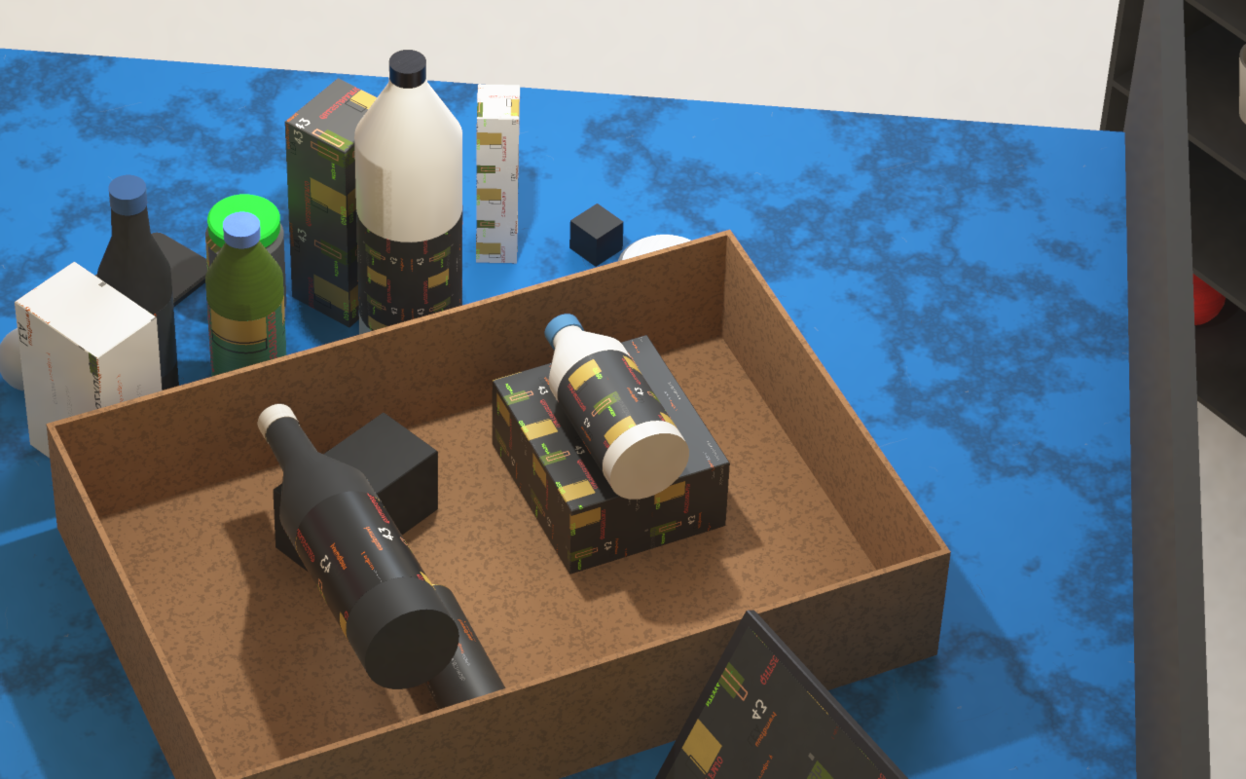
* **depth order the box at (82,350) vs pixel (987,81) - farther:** pixel (987,81)
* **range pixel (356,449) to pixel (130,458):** 0.6 ft
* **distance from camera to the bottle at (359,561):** 9.6 ft
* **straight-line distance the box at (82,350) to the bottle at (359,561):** 1.0 ft
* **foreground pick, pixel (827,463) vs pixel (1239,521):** pixel (827,463)
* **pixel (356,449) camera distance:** 10.3 ft
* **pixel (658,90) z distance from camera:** 16.0 ft
